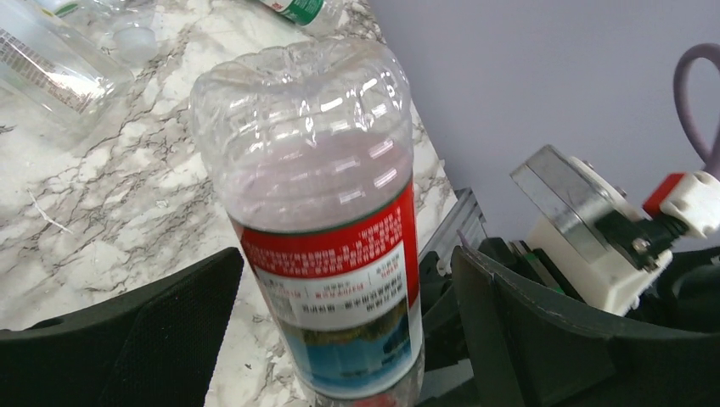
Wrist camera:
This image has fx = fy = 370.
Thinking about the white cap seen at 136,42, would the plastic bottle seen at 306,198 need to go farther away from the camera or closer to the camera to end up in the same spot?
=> farther
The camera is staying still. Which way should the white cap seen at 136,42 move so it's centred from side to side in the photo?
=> right
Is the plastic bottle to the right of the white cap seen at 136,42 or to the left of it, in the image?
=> right
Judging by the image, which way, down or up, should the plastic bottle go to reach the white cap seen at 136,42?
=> up
